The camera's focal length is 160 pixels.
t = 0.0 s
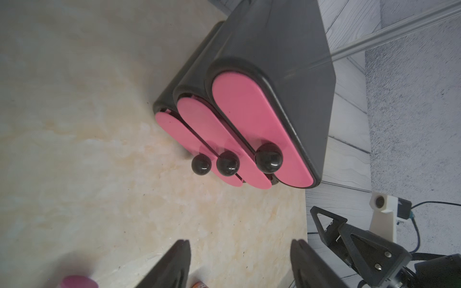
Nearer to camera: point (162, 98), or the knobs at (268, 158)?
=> The knobs at (268, 158) is closer.
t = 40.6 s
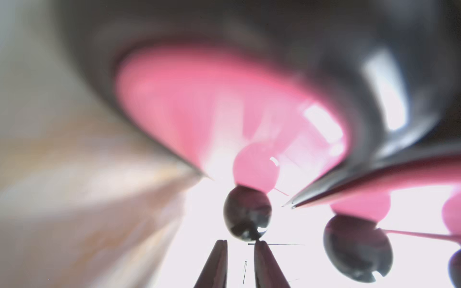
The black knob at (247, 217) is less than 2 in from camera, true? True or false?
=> False
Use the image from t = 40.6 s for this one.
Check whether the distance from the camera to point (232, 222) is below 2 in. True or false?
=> False
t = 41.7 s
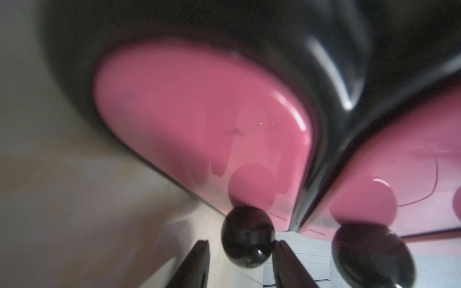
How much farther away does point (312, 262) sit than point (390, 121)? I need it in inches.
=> About 18.3 in further away.
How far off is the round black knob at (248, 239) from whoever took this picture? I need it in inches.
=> Roughly 3.1 in from the viewpoint.
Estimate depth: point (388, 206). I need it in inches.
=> Roughly 2.7 in.
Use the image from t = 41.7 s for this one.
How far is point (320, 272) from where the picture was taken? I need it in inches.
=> That's 19.7 in.
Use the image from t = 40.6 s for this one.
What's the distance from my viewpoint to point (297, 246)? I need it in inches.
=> Roughly 21.9 in from the viewpoint.
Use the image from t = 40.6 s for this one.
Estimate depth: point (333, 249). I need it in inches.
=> About 3.2 in from the camera.
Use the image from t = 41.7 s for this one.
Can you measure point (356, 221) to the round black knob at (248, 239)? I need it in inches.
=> Roughly 2.2 in in a straight line.
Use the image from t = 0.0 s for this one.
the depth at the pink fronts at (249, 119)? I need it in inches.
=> Approximately 6.1 in.
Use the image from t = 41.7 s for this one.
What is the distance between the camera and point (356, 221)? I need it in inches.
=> Close to 3.3 in.
